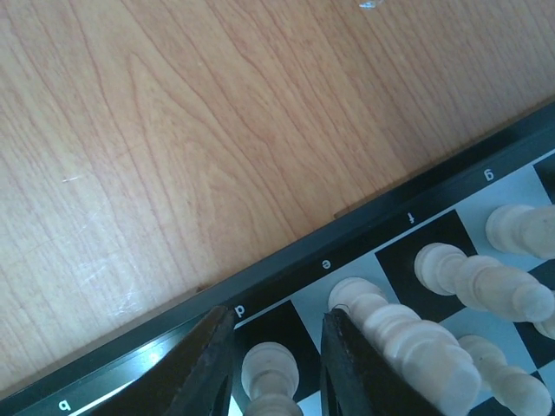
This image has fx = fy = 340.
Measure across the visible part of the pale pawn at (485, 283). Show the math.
True span ≈ 1.4 cm
Edge pixels: (477, 309), (493, 258)
Apparent span = sqrt((493 - 477)^2 + (309 - 258)^2) = 53 px
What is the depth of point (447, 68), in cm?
13.2
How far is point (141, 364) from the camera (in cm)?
10.9
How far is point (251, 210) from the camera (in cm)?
12.8
